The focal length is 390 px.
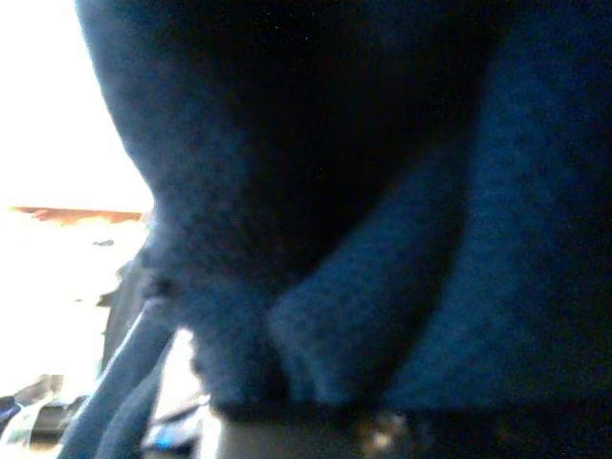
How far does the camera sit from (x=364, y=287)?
5.4 centimetres

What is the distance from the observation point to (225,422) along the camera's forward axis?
0.07 m

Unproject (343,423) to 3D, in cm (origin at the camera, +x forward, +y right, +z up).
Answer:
(6.2, 0.6, -3.2)

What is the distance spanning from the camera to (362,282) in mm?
54

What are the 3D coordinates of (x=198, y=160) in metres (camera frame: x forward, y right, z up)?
(0.059, -0.016, 0.010)

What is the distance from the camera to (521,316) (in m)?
0.05

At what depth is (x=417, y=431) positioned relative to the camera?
5.8 centimetres

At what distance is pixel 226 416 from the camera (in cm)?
6.8

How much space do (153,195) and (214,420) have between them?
4.0 centimetres

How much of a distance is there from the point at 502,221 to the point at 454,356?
0.02m

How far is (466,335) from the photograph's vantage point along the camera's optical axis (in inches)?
2.11

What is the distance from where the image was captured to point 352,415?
0.06 meters

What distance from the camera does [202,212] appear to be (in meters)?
0.06

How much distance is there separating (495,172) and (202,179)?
42 mm

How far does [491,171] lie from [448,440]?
0.130 ft

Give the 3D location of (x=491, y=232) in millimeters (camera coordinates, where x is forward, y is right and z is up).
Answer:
(53, 26, -1)

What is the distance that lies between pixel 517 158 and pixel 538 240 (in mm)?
11
